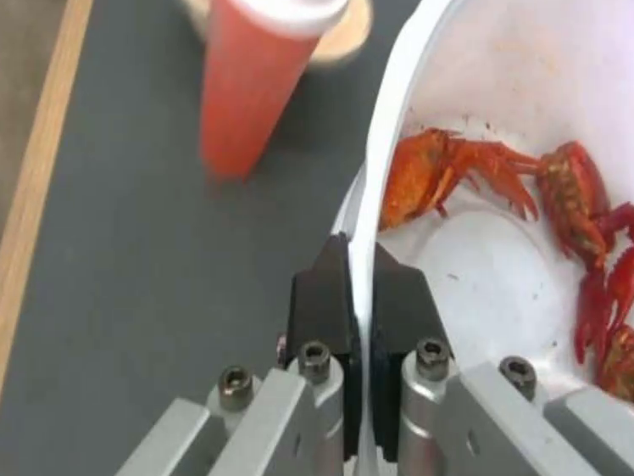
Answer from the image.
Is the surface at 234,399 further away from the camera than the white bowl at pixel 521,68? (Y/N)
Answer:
N
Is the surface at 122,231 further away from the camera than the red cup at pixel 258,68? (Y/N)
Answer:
Y
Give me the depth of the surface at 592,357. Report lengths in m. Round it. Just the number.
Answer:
0.21
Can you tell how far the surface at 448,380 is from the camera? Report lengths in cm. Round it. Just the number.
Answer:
8
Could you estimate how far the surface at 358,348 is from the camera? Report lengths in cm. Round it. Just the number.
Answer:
10
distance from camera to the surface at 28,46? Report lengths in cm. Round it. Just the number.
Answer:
111
